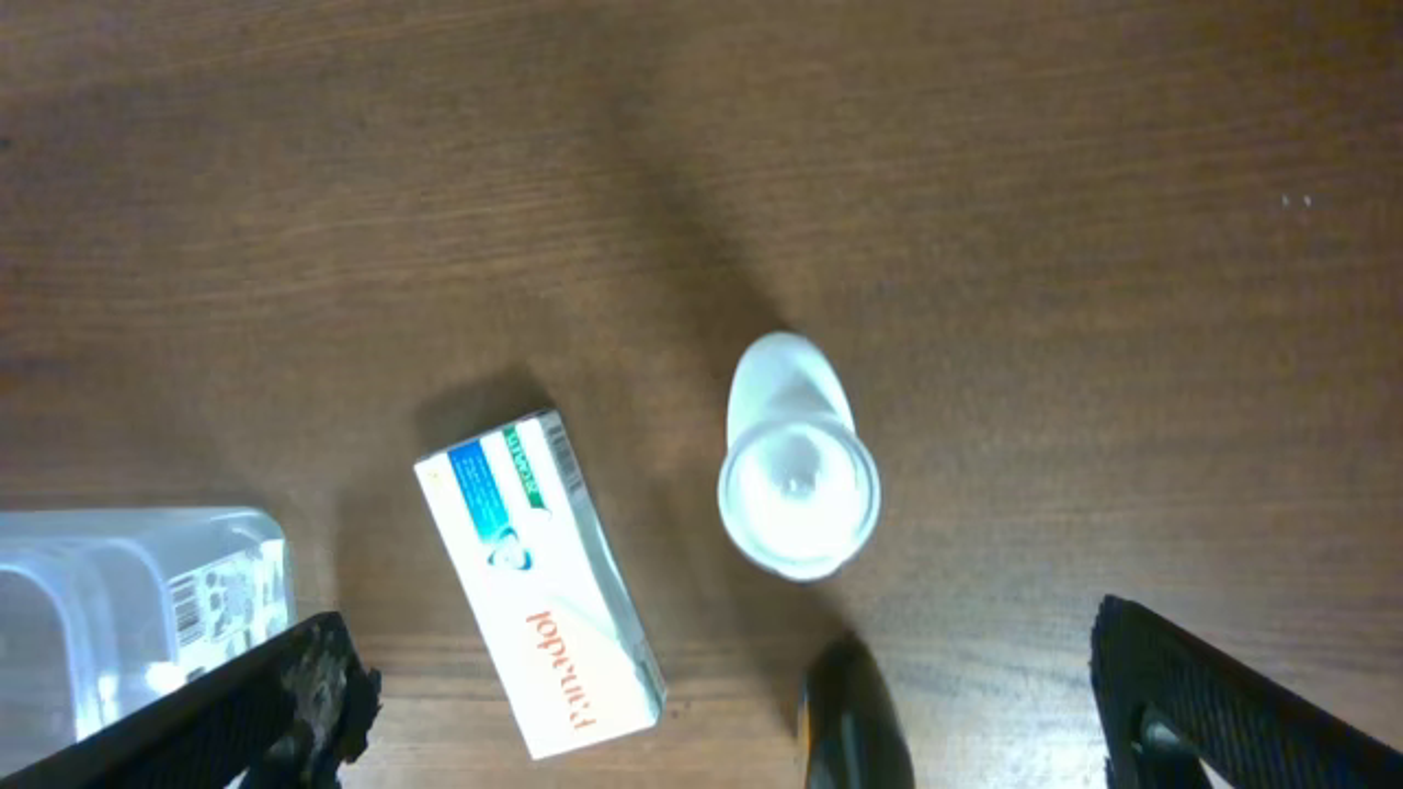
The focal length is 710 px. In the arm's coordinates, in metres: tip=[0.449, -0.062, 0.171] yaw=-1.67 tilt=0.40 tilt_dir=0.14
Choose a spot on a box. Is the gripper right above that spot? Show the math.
Box: pixel (505, 483)
Going straight down, the gripper lands at: (744, 464)
Gap right in the picture ≈ -0.085 m
Gap up in the picture ≈ -0.005 m
Picture right, in the arm's axes = (cos(yaw), sin(yaw)) = (cos(-1.67), sin(-1.67)) = (-0.099, -0.995)
Picture up, in the arm's axes = (-sin(yaw), cos(yaw)) = (0.995, -0.099)
Move = gap right × picture right + gap up × picture up = -0.085 × (-0.099, -0.995) + (-0.005) × (0.995, -0.099) = (0.003, 0.085) m
New position = tip + move = (0.449, -0.062) + (0.003, 0.085) = (0.452, 0.023) m
Length of the move = √(0.003² + 0.085²) = 0.085 m
Lined up (within 0.02 m)? 0.085 ≥ 0.02, so no
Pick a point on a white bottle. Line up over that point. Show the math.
White bottle: pixel (796, 489)
Going straight down, the gripper lands at: (744, 464)
Gap right in the picture ≈ 0.015 m
Gap up in the picture ≈ 0.014 m (as if seen from straight overhead; perspective puts the point's pixel below the landing spot)
Picture right, in the arm's axes = (cos(yaw), sin(yaw)) = (cos(-1.67), sin(-1.67)) = (-0.099, -0.995)
Picture up, in the arm's axes = (-sin(yaw), cos(yaw)) = (0.995, -0.099)
Move = gap right × picture right + gap up × picture up = 0.015 × (-0.099, -0.995) + 0.014 × (0.995, -0.099) = (0.012, -0.016) m
New position = tip + move = (0.449, -0.062) + (0.012, -0.016) = (0.461, -0.078) m
Length of the move = √(0.012² + (-0.016)²) = 0.02000 m
Lined up already (within 0.02 m)? 0.02000 ≥ 0.02, so no
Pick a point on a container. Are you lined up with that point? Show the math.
Container: pixel (143, 590)
Going straight down, the gripper lands at: (744, 464)
Gap right in the picture ≈ -0.186 m
Gap up in the picture ≈ -0.035 m
Picture right, in the arm's axes = (cos(yaw), sin(yaw)) = (cos(-1.67), sin(-1.67)) = (-0.099, -0.995)
Picture up, in the arm's axes = (-sin(yaw), cos(yaw)) = (0.995, -0.099)
Move = gap right × picture right + gap up × picture up = -0.186 × (-0.099, -0.995) + (-0.035) × (0.995, -0.099) = (-0.016, 0.189) m
New position = tip + move = (0.449, -0.062) + (-0.016, 0.189) = (0.433, 0.127) m
Length of the move = √((-0.016)² + 0.189²) = 0.190 m
Lined up (within 0.02 m)? 0.190 ≥ 0.02, so no
